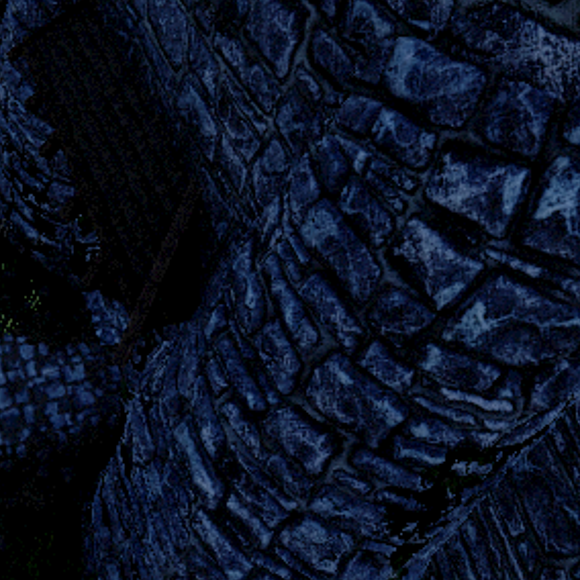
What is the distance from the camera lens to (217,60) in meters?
6.60

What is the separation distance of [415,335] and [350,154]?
1318mm

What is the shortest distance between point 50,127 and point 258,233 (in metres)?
6.90

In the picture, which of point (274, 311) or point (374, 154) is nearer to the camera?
point (374, 154)

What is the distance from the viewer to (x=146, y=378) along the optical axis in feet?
26.6

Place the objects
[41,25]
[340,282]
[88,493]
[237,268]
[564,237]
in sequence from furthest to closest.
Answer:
[88,493] > [41,25] > [237,268] > [340,282] > [564,237]

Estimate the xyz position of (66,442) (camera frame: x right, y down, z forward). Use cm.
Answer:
(-405, 270, 1162)

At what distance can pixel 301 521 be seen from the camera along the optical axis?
6204mm

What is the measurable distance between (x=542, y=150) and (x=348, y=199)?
1.31 meters

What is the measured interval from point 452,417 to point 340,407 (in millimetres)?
828

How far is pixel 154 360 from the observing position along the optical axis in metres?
9.19

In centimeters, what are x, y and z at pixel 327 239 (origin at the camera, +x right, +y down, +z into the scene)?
(25, -39, 499)

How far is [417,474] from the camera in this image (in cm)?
562

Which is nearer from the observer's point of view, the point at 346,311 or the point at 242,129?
the point at 346,311

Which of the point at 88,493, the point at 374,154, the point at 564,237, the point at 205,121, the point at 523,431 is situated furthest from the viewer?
the point at 88,493

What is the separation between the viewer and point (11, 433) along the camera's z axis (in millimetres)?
11363

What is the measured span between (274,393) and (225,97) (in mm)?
3033

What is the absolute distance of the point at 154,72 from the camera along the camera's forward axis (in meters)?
8.06

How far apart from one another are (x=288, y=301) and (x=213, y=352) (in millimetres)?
1472

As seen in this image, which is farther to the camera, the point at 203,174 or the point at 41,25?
the point at 41,25

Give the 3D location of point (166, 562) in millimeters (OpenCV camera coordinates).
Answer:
(-1507, 3141, 7962)

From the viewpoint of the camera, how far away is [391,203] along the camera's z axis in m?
4.43

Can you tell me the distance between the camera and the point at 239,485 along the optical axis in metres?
6.53
